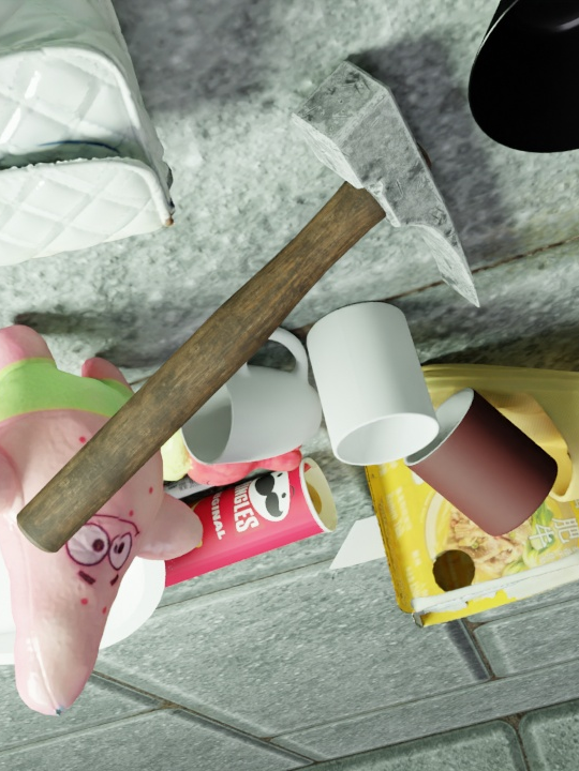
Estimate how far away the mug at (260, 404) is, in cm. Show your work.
Endpoints: (302, 344), (192, 457)
Real size: about 11.5 cm
Size in pixels = sqrt((302 - 192)^2 + (457 - 344)^2) = 158 px
Focal length: about 980 px
Distance from the camera = focal length * real size / size in pixels = 980 * 11.5 / 158 = 71.3 cm
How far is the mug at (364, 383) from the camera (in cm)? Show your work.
Endpoints: (350, 304), (390, 462)
Real size: about 11.7 cm
Size in pixels = sqrt((390 - 350)^2 + (462 - 304)^2) = 163 px
Distance from the camera = focal length * real size / size in pixels = 980 * 11.7 / 163 = 70.3 cm
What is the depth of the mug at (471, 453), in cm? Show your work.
Endpoints: (435, 410), (543, 501)
Real size: about 10.4 cm
Size in pixels = sqrt((543 - 435)^2 + (501 - 410)^2) = 141 px
Distance from the camera = focal length * real size / size in pixels = 980 * 10.4 / 141 = 72.3 cm
